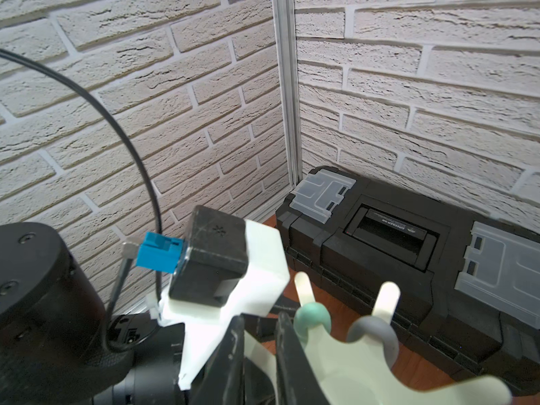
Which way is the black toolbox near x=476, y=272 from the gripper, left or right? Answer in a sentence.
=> Relative to my fingers, the black toolbox near x=476, y=272 is on my right.
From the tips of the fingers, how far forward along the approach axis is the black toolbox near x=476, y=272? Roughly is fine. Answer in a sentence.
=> Depth-wise, along the approach, the black toolbox near x=476, y=272 lies in front of the fingers by 18cm.
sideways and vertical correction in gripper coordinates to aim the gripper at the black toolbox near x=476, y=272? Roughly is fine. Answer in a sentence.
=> The sideways and vertical offset from the gripper's axis to the black toolbox near x=476, y=272 is 29cm to the right and 13cm down.
